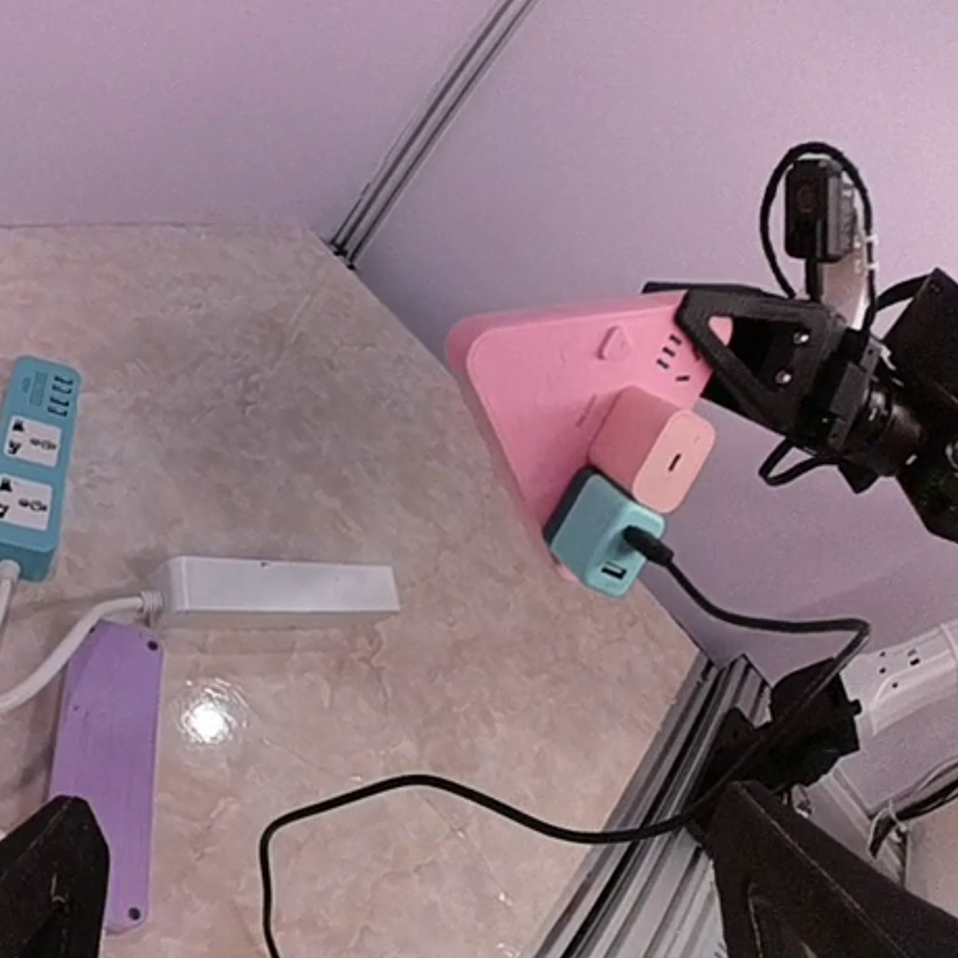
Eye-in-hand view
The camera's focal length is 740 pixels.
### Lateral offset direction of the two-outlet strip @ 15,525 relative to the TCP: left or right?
left

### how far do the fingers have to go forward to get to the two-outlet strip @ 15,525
10 inches

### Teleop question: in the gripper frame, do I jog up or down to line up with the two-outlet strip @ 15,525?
down

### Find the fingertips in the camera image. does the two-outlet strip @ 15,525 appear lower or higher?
higher

